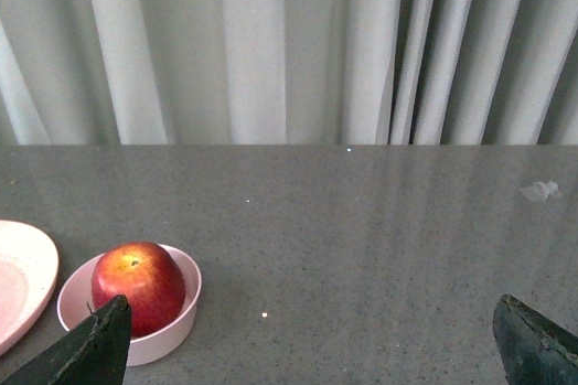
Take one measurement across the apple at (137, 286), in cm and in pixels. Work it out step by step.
True size: about 8.1 cm
Endpoints: (104, 253), (172, 321)
Size in pixels = sqrt((172 - 104)^2 + (321 - 253)^2) = 96 px
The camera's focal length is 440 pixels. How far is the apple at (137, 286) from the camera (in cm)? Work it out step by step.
Distance = focal length * true size / size in pixels = 440 * 8.1 / 96 = 37.1 cm
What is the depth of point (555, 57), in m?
0.612
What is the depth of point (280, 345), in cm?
37.9
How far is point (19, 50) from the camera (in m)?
0.635
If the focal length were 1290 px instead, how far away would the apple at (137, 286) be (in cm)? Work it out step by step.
Distance = focal length * true size / size in pixels = 1290 * 8.1 / 96 = 108.8 cm
